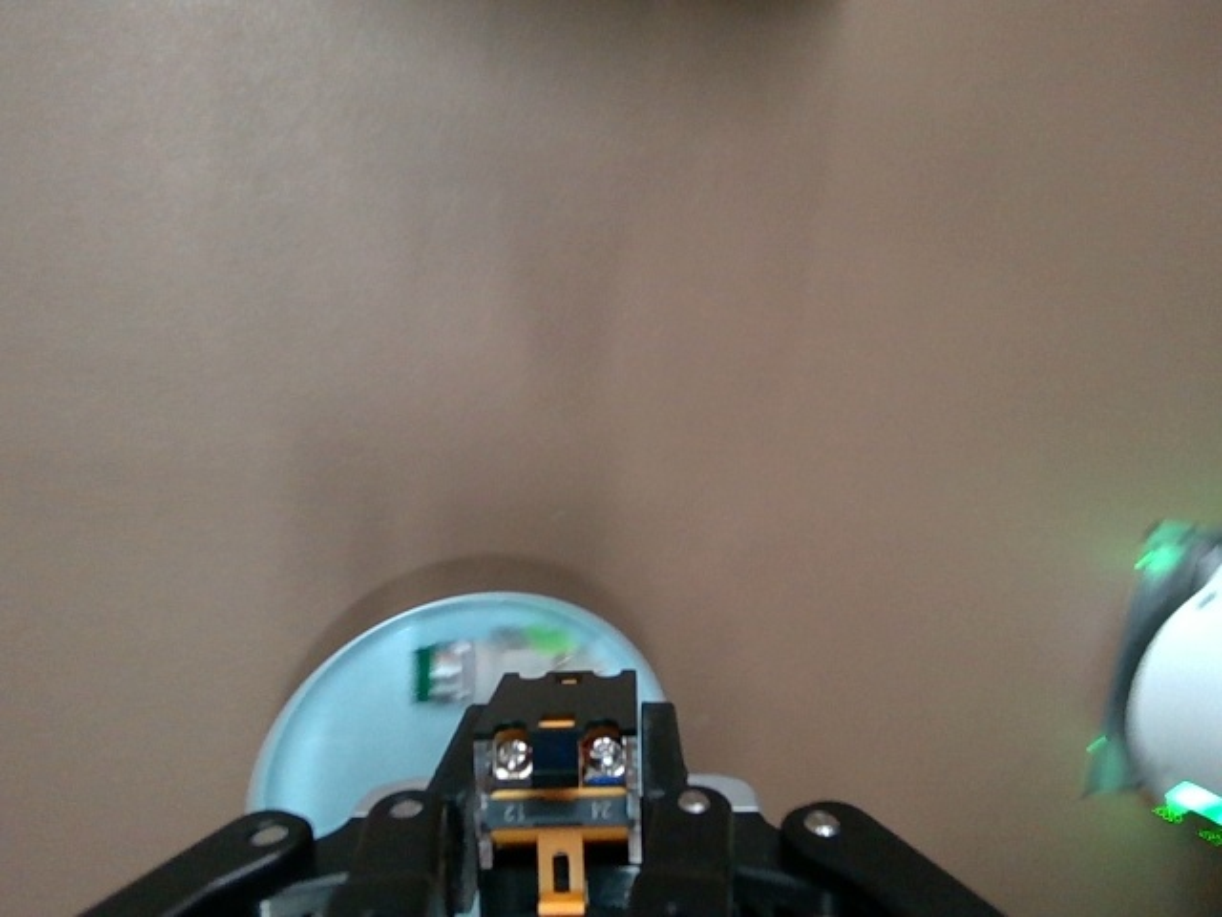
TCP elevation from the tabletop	18 cm.
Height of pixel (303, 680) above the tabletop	0 cm.
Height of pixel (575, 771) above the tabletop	21 cm.
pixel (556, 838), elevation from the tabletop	21 cm.
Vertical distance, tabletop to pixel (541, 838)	21 cm.
